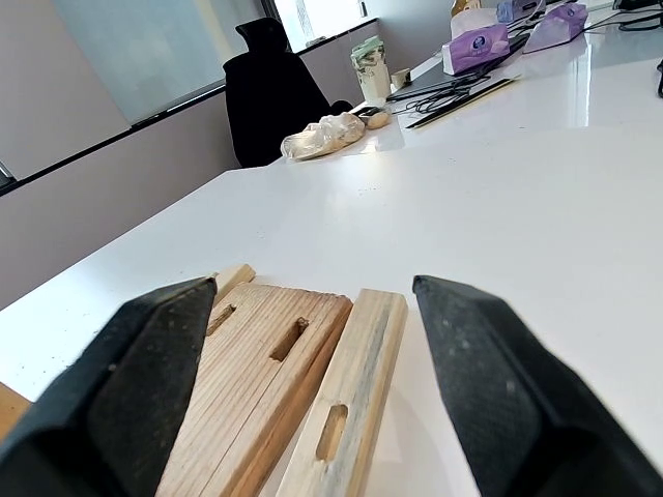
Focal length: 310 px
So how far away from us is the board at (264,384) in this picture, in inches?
approximately 7.8 inches
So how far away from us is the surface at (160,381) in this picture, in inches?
approximately 2.8 inches
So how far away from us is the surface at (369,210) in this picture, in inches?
approximately 15.3 inches
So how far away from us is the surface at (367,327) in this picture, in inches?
approximately 8.2 inches
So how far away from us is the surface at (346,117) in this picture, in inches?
approximately 27.1 inches
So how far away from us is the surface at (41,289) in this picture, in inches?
approximately 25.6 inches
